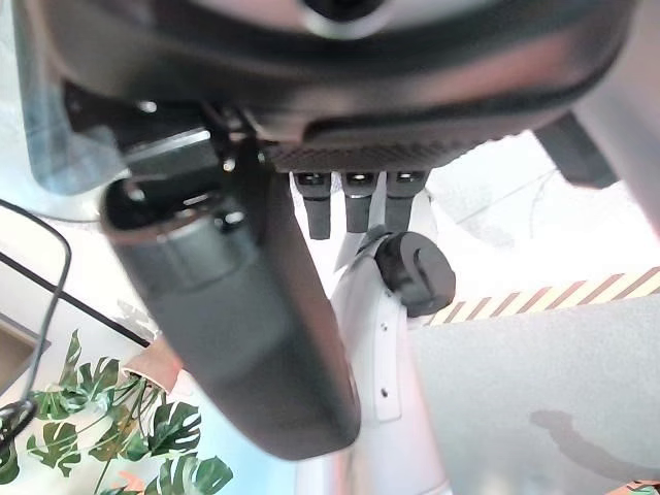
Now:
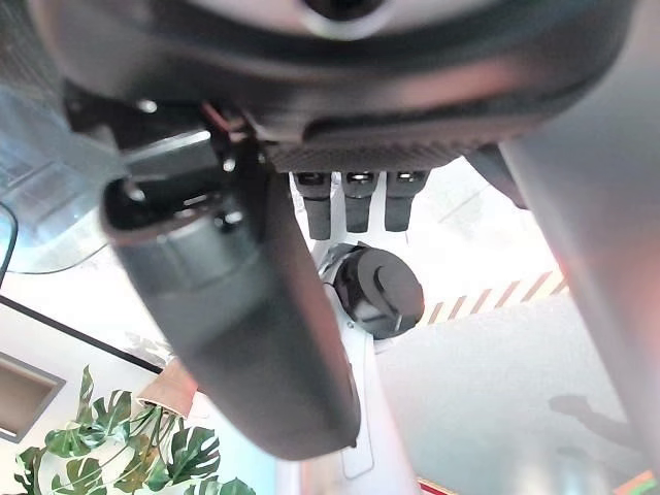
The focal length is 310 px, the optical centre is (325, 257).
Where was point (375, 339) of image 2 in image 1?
[408, 316]
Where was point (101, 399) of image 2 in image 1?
[88, 364]
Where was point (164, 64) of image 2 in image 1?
on the gripper
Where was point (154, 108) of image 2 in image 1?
on the gripper
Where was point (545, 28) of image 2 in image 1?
on the gripper
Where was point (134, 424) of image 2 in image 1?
[118, 393]
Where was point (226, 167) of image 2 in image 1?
on the gripper
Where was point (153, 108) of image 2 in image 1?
on the gripper
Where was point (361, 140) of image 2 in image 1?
on the gripper
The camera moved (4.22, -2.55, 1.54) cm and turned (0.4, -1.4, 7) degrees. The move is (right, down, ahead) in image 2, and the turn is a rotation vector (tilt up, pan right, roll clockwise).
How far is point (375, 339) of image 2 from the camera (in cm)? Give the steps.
In image 1: (408, 316)
Lens distortion: small
Corrected for the turn = (408, 316) rotated by (-0.4, 1.4, -7) degrees = (423, 308)
Parallax in x = 423 - 375 = 48 px
Pixels from centre = 423 - 325 = 98 px
Depth = (focal length · move right - pixels from centre · move ahead) / parallax = (310 · 4.22 - 98 · 1.54) / 48 = (1308.2 - 150.92) / 48 = 1157.28 / 48 = 24.1 cm
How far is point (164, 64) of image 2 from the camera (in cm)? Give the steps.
In image 1: it moves with the camera, so can't triangulate
Depth ≈ 4.6 cm
